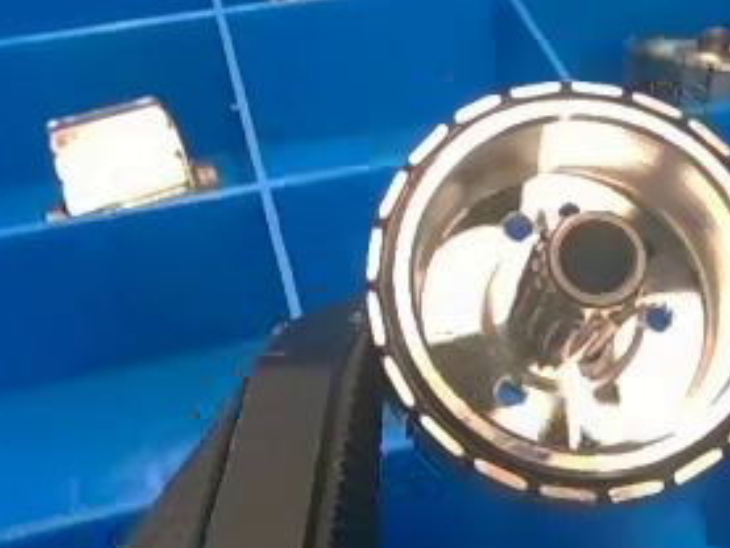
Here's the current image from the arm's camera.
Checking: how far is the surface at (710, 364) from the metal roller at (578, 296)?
1.3cm
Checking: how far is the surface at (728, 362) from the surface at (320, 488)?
3.5cm
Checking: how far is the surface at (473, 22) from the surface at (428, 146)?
11.7cm
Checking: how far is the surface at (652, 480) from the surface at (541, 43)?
12.3cm
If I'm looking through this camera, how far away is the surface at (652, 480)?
7.9cm
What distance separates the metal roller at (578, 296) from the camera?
8.0cm
